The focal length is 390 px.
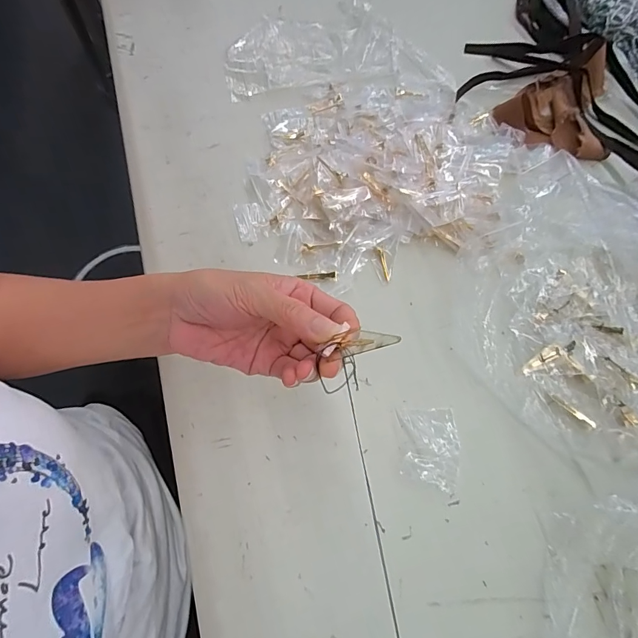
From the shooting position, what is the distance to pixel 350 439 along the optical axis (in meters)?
0.340

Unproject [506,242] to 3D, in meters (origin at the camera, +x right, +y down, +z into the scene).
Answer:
(0.194, -0.079, 0.409)

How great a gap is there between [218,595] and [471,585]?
0.192 meters

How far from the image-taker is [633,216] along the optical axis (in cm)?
40.1

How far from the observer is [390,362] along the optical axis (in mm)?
372

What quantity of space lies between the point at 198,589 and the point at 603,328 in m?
0.413

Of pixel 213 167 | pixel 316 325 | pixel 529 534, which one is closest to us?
pixel 316 325

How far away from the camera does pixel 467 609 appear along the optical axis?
0.291 meters

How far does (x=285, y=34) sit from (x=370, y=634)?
2.241 feet

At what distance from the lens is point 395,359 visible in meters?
0.374

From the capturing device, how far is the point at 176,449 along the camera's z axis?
0.338m

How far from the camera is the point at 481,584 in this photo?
0.298m

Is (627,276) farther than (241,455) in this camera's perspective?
Yes

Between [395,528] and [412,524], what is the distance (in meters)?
0.014

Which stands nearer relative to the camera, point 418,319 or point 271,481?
point 271,481

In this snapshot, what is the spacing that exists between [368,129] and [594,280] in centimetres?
30.1

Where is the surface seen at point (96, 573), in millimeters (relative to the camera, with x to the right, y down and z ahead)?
(-140, 160, 247)

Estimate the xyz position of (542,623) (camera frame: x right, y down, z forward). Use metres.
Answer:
(0.163, 0.222, 0.286)

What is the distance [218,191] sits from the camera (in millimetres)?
454

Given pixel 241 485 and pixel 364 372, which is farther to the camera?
pixel 364 372

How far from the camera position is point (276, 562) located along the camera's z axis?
0.994 feet

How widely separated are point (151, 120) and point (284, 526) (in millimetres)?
497

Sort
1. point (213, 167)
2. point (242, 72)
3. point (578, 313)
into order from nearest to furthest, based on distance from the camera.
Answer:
point (578, 313) < point (213, 167) < point (242, 72)
